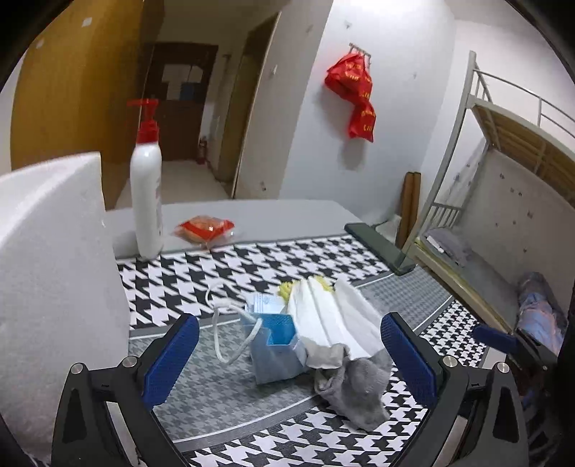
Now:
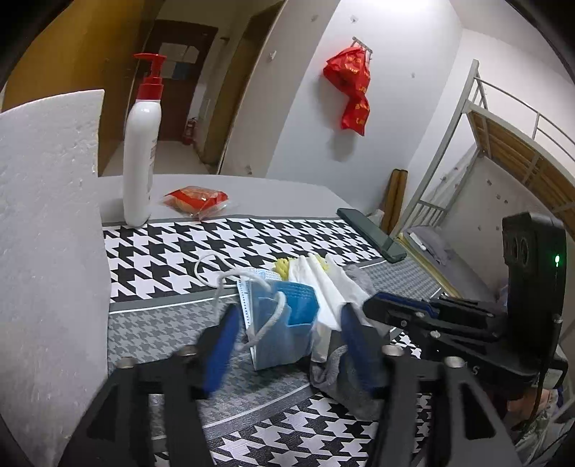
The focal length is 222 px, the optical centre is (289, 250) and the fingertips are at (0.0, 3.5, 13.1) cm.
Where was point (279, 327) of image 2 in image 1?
[262, 347]
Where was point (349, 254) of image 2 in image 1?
[354, 271]
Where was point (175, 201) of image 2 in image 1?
[185, 232]
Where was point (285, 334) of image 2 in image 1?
[271, 353]
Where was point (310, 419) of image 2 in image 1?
[305, 431]
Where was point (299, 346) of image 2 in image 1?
[288, 364]
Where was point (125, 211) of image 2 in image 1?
[139, 245]
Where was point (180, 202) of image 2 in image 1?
[190, 233]
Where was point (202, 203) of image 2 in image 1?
[210, 233]
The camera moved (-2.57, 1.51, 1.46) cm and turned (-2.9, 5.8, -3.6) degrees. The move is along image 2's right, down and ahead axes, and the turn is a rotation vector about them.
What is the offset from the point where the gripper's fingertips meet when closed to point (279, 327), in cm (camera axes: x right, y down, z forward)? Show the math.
In image 1: (262, 347)
Lens distortion: small
Without the rotation = (262, 347) rotated by (2.9, -5.8, 3.6) degrees = (234, 333)
Parallax in x = 234 - 279 = -45 px
Pixels from centre = 234 - 289 = -55 px
Depth = (focal length * move right - pixels from centre * move ahead) / parallax = (222 * (-2.57) - (-55) * 1.46) / (-45) = (-570.54 - (-80.3)) / (-45) = -490.24 / (-45) = 10.9 cm
Right of the camera ~ -0.5 cm
Down from the camera ~ 4.0 cm
From the fingertips = (right, down, depth) - fingertips = (-0.5, 4.0, 10.9) - (0.0, 3.5, 13.1) = (-0.5, 0.5, -2.2) cm
If I closed now, would that point be between the fingertips? yes
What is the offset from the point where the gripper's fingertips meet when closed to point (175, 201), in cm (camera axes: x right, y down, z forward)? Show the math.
In image 1: (185, 232)
Lens distortion: too large to triangulate
Estimated depth ~ 27.4 cm
Right of the camera ~ -15.9 cm
Down from the camera ~ -6.7 cm
From the fingertips = (right, down, depth) - fingertips = (-15.9, -6.7, 27.4) - (0.0, 3.5, 13.1) = (-15.9, -10.2, 14.3) cm
If I closed now, would that point be between the fingertips? no
